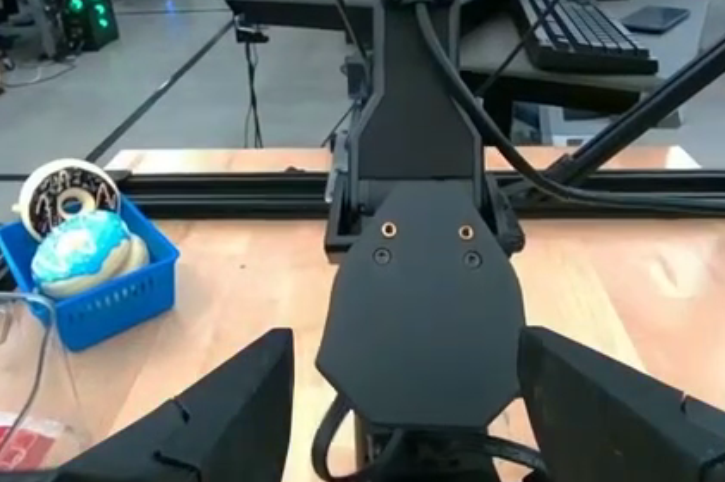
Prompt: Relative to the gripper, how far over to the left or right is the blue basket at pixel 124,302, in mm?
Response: left by 190 mm

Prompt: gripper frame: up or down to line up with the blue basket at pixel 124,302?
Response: down

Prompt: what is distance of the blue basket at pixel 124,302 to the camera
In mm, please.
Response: 436 mm

